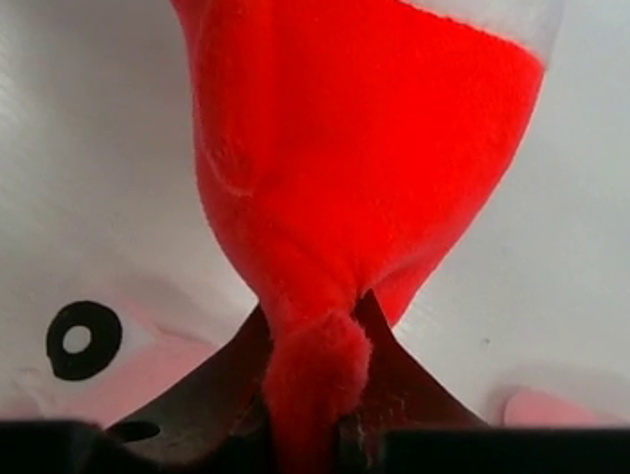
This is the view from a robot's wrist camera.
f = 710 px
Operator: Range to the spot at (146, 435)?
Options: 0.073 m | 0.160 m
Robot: 0.073 m
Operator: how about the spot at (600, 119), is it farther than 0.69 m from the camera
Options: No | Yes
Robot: No
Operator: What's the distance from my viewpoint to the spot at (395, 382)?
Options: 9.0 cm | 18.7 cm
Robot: 9.0 cm
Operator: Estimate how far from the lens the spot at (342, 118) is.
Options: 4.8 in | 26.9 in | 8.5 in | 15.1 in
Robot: 4.8 in
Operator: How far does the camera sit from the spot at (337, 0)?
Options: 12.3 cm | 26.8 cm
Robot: 12.3 cm
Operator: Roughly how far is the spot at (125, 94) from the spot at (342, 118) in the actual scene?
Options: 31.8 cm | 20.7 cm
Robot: 20.7 cm
